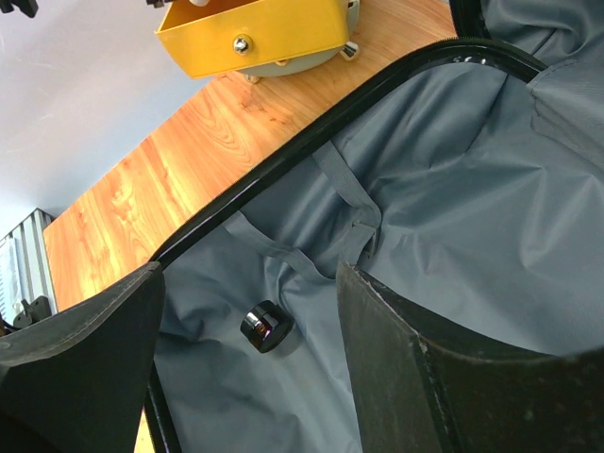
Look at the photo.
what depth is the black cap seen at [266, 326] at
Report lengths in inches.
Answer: Estimated at 15.8 inches.
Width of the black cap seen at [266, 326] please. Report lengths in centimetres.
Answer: roughly 4.5 centimetres
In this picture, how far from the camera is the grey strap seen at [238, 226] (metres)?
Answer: Roughly 0.401 metres.
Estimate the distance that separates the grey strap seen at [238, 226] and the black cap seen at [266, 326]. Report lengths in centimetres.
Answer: I get 10.3 centimetres.
